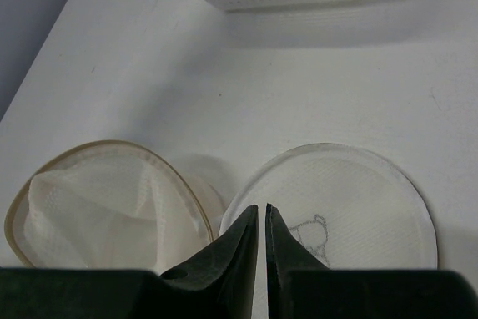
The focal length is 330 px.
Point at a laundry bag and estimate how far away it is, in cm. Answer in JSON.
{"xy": [91, 200], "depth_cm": 29.0}
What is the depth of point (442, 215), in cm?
22.2
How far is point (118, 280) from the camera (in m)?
0.034
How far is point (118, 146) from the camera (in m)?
0.284
